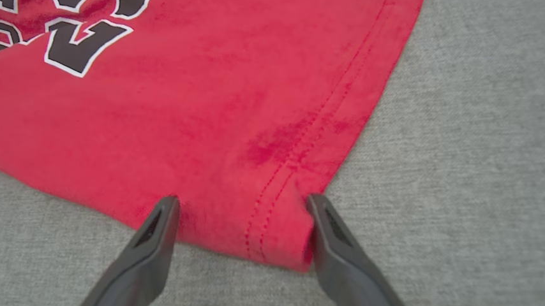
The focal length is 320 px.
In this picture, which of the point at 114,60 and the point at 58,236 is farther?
the point at 114,60

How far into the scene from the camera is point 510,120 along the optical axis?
0.390 ft

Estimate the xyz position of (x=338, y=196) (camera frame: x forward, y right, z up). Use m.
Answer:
(0.113, 0.023, -0.015)

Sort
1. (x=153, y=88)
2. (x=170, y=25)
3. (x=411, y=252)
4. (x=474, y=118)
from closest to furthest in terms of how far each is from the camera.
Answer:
(x=411, y=252), (x=474, y=118), (x=153, y=88), (x=170, y=25)

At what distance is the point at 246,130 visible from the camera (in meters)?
0.131

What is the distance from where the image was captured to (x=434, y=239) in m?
0.102

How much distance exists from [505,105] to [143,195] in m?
0.141

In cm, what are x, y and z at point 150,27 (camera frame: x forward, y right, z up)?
(17.3, -6.8, 6.9)

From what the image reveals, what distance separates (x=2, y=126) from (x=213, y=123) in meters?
0.113

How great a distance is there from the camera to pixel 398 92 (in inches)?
5.21

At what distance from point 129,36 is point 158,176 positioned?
3.56 inches

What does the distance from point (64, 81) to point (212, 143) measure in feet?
0.309

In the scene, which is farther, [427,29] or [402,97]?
[427,29]

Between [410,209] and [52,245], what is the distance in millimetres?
142

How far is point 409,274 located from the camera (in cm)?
9.8

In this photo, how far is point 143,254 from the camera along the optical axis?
7.5 centimetres

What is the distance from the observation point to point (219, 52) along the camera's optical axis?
158mm

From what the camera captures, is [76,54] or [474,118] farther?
[76,54]

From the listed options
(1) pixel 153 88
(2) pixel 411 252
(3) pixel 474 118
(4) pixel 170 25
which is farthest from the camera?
(4) pixel 170 25

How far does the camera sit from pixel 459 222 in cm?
10.4

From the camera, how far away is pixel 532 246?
0.097 metres

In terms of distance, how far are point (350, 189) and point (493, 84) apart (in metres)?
0.070

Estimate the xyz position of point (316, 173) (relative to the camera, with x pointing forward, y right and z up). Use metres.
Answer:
(0.117, 0.016, -0.007)
